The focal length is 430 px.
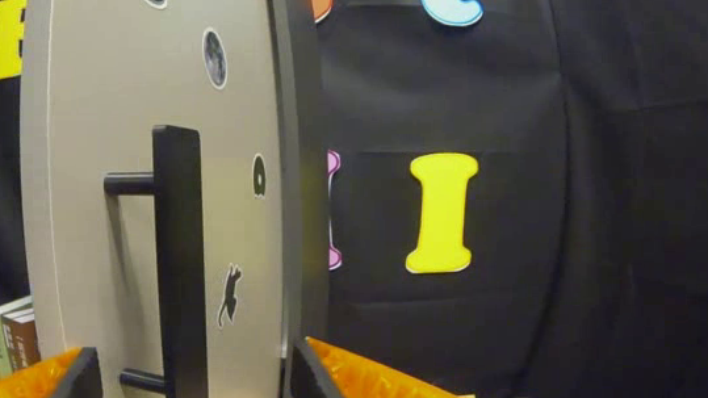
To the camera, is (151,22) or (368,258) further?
(368,258)

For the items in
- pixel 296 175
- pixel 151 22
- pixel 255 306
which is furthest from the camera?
pixel 296 175

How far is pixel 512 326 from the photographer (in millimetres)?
1097

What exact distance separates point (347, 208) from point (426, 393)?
0.88 metres

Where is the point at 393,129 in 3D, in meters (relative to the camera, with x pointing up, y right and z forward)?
(0.177, 0.097, 0.977)

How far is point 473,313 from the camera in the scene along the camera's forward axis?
3.529ft

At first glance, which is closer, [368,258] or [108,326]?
[108,326]

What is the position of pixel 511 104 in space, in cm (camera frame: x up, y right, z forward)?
(24.3, 41.3, 99.7)

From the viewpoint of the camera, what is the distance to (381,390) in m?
0.12

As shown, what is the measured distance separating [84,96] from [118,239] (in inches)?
2.67

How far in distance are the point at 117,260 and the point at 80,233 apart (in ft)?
0.09

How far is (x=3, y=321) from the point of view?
564 mm

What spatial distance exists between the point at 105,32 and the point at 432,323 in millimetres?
1079

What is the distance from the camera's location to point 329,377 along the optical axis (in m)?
0.13

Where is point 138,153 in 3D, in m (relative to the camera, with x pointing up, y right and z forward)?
(0.022, -0.093, 0.164)

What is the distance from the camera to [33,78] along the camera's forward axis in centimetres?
10.5

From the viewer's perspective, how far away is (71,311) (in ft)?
0.39

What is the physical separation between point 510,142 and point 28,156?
1.04 metres

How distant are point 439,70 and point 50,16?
3.144 ft

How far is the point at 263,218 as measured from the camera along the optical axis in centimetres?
38.1

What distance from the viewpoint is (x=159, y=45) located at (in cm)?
18.6

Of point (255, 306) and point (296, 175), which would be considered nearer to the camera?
point (255, 306)

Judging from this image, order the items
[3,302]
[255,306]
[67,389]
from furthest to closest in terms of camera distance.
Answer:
[3,302] > [255,306] > [67,389]
